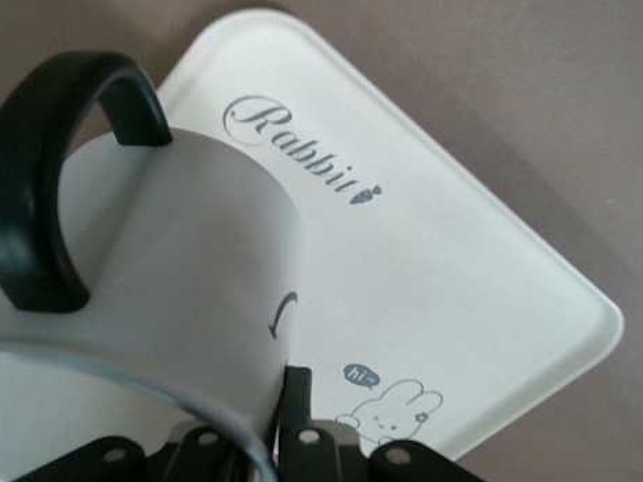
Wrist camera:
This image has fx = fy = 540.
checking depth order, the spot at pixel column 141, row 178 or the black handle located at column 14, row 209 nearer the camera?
black handle located at column 14, row 209
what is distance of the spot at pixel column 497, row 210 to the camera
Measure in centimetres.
28.8
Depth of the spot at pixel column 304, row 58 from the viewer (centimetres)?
23.0
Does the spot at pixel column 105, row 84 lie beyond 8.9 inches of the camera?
No.
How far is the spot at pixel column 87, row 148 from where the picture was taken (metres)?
0.152
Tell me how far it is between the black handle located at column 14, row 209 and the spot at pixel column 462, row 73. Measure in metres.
0.210
